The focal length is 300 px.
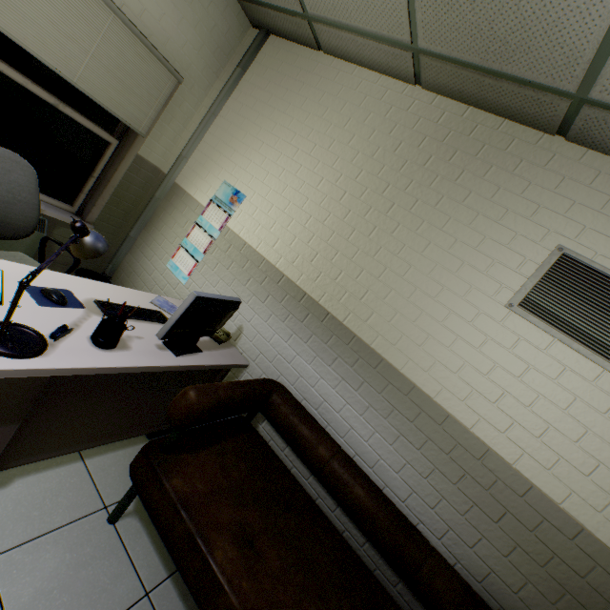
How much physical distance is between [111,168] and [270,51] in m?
1.90

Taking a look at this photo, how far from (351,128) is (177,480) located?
8.68ft

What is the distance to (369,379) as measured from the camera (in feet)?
6.72

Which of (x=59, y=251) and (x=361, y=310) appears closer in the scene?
(x=59, y=251)

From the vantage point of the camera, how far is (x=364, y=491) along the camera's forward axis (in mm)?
1838

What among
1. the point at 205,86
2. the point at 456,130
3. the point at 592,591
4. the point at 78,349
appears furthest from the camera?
the point at 205,86

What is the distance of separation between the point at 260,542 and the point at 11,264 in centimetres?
192

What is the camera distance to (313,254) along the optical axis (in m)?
2.37

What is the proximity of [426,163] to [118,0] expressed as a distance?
2.63m

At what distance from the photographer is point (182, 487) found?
1.51 metres

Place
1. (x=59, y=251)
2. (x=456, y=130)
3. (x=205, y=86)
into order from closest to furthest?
(x=59, y=251) → (x=456, y=130) → (x=205, y=86)

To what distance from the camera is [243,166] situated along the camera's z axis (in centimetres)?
281

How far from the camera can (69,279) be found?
1787 millimetres

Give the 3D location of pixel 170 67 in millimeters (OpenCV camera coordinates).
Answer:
(-1211, -2135, 2738)

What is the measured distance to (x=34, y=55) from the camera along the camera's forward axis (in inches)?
84.5

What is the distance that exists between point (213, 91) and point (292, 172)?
4.80 feet

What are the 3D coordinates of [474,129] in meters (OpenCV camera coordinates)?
(1.13, -1.17, 2.03)

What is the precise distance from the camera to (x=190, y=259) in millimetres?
2877

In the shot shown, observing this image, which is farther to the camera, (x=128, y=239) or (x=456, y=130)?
(x=128, y=239)

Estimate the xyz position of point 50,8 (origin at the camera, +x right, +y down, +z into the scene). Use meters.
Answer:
(-1.73, -2.02, 2.08)

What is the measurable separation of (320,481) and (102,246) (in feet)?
5.90

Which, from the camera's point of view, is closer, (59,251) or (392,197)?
(59,251)

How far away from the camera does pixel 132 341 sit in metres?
1.68
